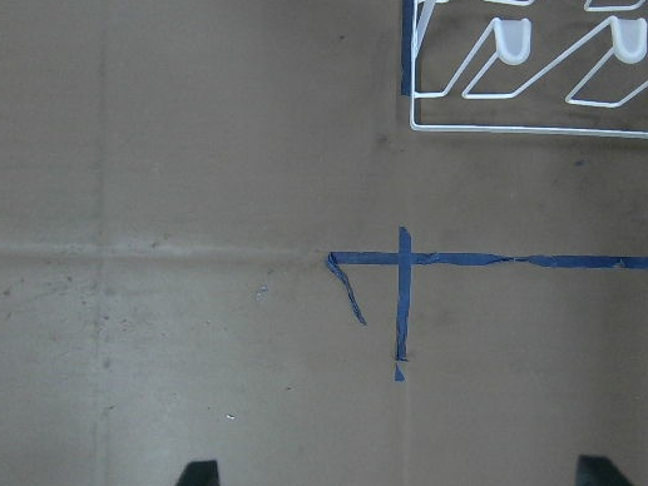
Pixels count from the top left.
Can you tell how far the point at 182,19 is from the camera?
Depth: 49.6 centimeters.

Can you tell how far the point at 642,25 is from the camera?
Depth: 32.3 centimeters.

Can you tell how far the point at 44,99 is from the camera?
Depth: 49.8 centimeters.

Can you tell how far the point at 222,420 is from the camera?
Depth: 48.3 centimeters.

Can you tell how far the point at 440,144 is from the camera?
Depth: 48.4 centimeters.

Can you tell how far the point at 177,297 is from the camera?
Depth: 48.8 centimeters.

